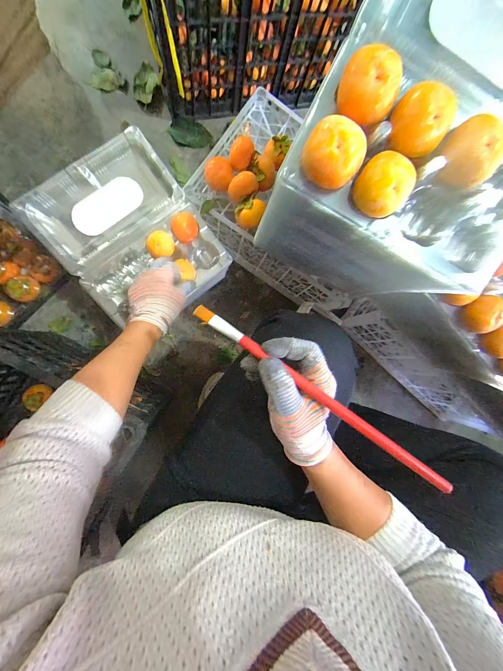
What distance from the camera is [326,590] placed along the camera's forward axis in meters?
0.196

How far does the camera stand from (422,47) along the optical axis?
27.0 centimetres

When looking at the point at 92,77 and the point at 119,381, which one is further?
the point at 92,77

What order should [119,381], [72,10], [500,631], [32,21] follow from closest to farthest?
1. [500,631]
2. [119,381]
3. [32,21]
4. [72,10]

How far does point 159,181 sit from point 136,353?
0.344m

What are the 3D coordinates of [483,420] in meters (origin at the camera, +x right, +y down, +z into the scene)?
(0.582, 0.212, 0.663)

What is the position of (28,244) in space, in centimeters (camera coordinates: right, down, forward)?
(-51.5, -21.0, 60.1)

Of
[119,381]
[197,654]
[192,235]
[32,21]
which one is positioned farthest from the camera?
[32,21]

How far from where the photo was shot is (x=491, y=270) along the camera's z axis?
288mm

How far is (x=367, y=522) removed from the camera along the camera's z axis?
0.935 feet

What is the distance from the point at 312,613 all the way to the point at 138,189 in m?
0.631

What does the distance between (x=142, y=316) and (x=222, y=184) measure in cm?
33.4

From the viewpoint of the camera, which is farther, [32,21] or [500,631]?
[32,21]

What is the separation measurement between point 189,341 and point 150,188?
0.354 metres

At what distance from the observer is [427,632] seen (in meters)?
0.175

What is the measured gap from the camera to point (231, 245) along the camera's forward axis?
671 mm

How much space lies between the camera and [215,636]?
0.517 ft

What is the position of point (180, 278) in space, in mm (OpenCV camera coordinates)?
(-135, -110, 499)

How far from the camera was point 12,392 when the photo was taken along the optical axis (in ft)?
2.039

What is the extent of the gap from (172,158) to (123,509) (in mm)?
819

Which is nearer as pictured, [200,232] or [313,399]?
[313,399]

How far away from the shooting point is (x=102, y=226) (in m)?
0.509

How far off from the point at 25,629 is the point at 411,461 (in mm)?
274
